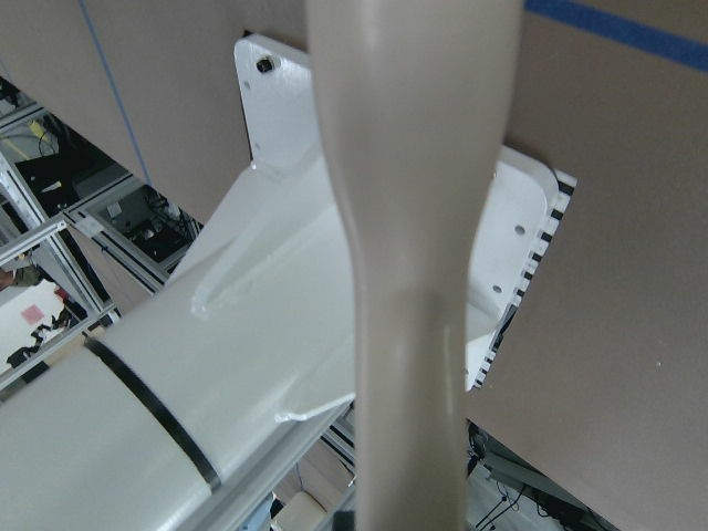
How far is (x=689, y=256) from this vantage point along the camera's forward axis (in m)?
0.259

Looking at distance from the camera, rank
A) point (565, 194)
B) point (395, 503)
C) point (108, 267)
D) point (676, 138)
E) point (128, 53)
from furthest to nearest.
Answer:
point (108, 267), point (128, 53), point (565, 194), point (676, 138), point (395, 503)

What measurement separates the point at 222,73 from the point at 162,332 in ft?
0.821

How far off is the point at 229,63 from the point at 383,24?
330 millimetres

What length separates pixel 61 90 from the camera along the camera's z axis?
2.381ft

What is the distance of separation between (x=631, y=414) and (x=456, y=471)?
302mm

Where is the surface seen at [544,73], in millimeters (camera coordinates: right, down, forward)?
(93, -93, 251)

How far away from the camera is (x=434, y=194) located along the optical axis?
132mm

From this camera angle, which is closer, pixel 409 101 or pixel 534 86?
pixel 409 101

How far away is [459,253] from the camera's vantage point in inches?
5.29

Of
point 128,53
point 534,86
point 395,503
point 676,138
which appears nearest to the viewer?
point 395,503

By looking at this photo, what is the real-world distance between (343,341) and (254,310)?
0.216 ft

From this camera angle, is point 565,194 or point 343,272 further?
point 343,272

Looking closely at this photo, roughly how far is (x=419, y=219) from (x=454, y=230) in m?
0.010

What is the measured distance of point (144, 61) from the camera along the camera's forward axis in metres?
0.518

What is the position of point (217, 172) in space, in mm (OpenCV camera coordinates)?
(-150, -100, 557)

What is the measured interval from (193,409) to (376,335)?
0.620 feet

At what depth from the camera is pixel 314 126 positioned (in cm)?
37.5

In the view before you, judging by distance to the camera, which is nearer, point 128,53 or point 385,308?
point 385,308

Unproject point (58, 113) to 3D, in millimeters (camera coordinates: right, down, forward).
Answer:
(-470, -238, 806)

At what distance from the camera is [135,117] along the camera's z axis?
61.4 cm

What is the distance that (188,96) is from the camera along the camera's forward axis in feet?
1.646

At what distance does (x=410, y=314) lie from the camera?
12.2 cm
